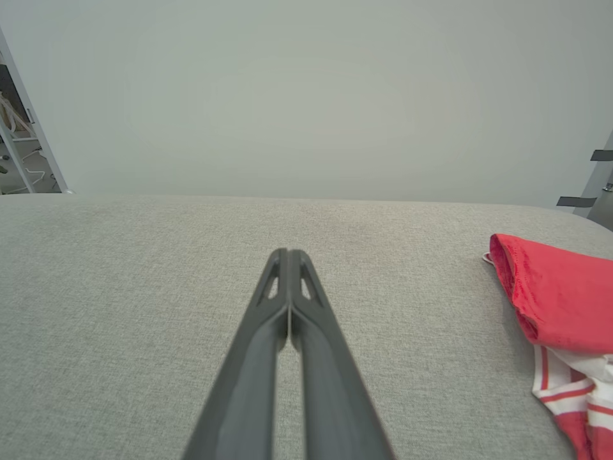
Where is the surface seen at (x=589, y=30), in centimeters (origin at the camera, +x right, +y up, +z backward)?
(42.1, 29.6, -47.8)

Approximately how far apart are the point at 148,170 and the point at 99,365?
0.597 meters

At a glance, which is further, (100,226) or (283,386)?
(100,226)

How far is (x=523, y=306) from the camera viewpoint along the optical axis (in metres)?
0.242

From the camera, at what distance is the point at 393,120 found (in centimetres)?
58.5

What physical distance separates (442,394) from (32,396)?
27.9 centimetres

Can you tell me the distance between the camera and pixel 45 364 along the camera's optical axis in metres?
0.217

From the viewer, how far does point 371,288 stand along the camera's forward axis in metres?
0.290

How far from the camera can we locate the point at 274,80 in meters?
0.572

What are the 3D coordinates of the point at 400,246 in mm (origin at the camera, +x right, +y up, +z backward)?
(101, -18, -353)

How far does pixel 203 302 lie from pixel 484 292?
0.249m

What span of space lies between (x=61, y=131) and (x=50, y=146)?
66 millimetres

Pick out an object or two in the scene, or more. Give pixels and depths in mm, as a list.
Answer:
- garment [592, 306]: 238 mm

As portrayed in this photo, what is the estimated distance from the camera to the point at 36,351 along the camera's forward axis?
0.740 feet

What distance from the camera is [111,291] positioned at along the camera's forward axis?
280 millimetres

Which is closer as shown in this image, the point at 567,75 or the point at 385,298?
the point at 385,298

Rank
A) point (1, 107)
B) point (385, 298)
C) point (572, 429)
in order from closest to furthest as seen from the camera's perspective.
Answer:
1. point (572, 429)
2. point (385, 298)
3. point (1, 107)

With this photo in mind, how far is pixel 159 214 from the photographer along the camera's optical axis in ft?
1.349
